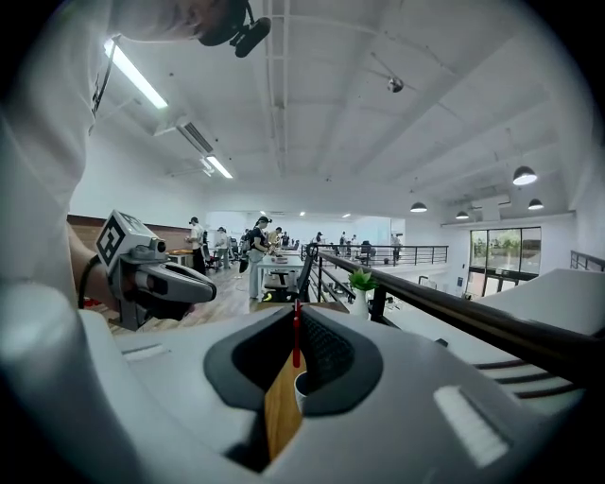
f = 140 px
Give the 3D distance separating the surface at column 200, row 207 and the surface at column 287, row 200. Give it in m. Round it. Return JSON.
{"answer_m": 3.3}

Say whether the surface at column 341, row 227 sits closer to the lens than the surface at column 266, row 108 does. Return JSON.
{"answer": false}

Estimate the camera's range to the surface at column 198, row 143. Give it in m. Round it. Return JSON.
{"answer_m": 2.0}

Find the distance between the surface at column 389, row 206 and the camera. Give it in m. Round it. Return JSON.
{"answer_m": 5.0}

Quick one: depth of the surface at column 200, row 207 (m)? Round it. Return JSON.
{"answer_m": 4.6}

